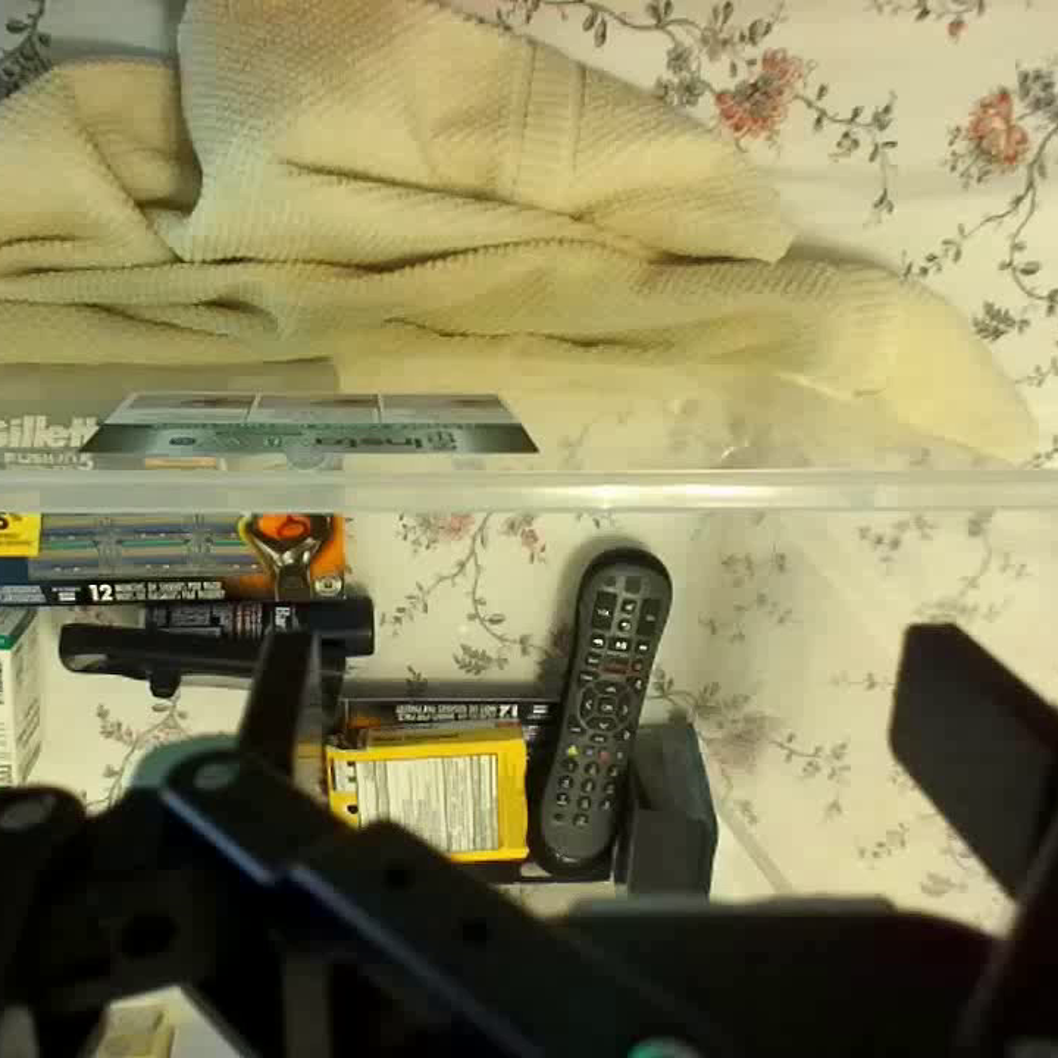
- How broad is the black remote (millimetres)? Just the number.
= 42
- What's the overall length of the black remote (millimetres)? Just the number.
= 185
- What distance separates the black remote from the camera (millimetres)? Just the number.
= 570
